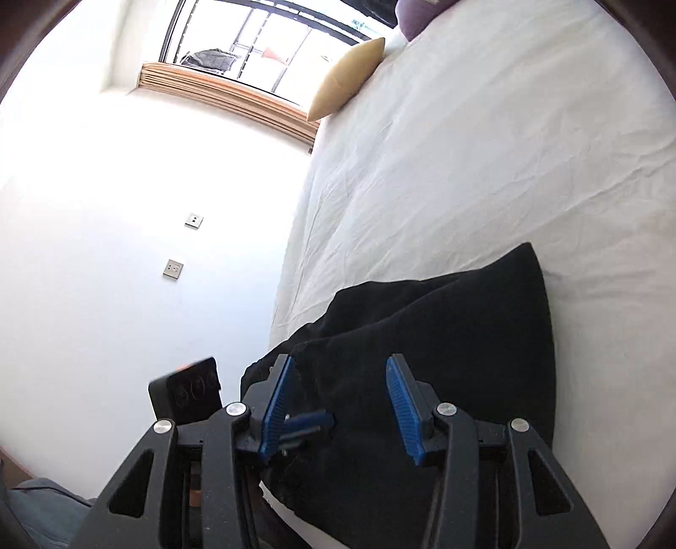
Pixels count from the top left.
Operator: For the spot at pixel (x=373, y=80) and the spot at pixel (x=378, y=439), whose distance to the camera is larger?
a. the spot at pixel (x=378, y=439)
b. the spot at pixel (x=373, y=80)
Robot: b
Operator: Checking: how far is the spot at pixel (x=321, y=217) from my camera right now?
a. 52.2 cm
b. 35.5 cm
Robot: a
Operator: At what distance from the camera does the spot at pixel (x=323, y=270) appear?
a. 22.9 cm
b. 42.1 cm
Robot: b
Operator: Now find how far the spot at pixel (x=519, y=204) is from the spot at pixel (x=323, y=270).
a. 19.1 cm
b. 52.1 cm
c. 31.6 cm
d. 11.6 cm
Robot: c
